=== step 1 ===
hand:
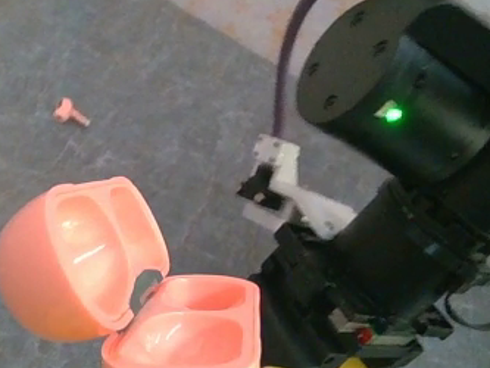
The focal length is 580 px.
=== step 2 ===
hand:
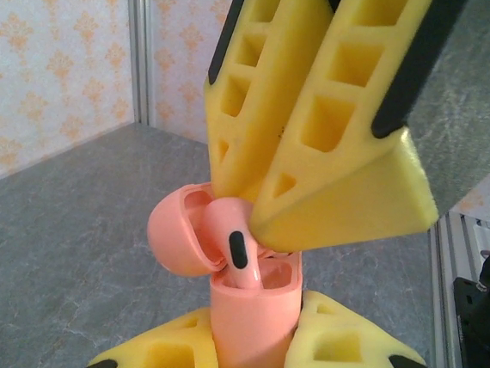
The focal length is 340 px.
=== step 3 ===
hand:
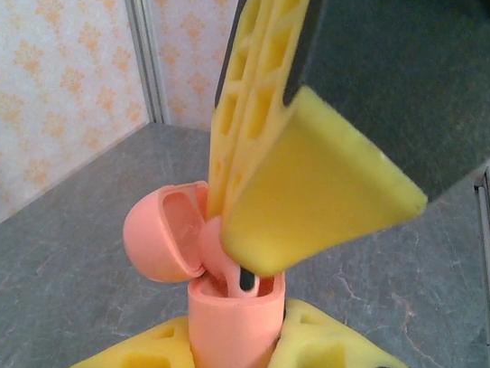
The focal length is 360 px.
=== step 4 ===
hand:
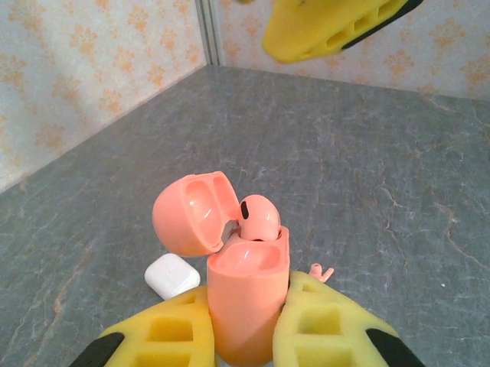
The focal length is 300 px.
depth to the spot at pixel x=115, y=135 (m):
0.60
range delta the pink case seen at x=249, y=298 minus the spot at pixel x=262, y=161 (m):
-0.42
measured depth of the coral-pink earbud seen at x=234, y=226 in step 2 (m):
0.08
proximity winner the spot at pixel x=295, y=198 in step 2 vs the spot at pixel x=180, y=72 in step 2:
spot at pixel x=295, y=198 in step 2
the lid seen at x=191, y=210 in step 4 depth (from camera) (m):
0.07
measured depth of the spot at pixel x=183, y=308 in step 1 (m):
0.09
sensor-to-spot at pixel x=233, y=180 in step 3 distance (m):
0.08
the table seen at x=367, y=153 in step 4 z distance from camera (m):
0.47
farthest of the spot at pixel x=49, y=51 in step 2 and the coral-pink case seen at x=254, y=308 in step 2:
spot at pixel x=49, y=51 in step 2
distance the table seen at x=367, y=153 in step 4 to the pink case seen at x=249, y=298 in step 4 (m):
0.46
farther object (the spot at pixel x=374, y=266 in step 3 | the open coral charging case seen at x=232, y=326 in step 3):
spot at pixel x=374, y=266 in step 3
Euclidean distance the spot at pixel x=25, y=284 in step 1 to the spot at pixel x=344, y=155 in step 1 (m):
0.59
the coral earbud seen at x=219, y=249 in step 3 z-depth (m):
0.08
